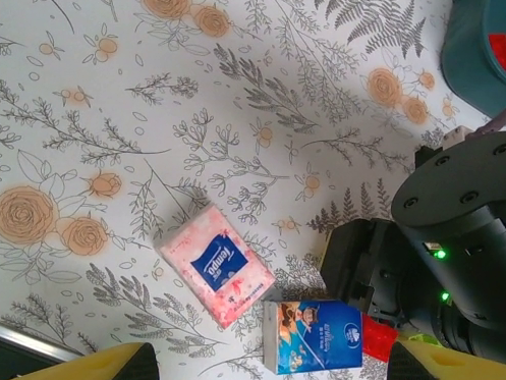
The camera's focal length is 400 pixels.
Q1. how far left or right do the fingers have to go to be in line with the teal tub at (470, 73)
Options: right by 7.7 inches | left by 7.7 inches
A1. right by 7.7 inches

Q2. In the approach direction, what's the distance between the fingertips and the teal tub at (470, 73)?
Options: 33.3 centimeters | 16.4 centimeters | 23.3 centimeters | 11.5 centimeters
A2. 33.3 centimeters

